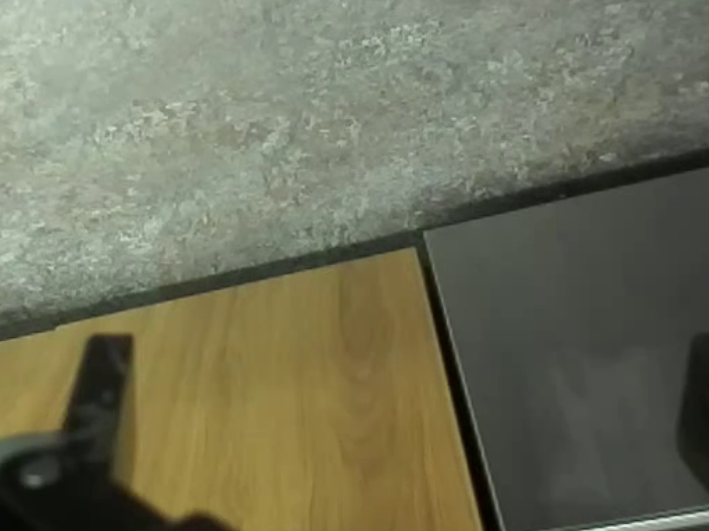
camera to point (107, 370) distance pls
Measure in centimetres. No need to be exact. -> Roughly 14 cm.
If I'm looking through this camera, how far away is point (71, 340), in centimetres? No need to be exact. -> It's roughly 119 cm from the lens.
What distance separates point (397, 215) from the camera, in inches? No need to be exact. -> Point (397, 215) sits about 52 in away.
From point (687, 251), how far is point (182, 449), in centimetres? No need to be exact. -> Somewhere around 50 cm.
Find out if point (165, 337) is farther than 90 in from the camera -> No
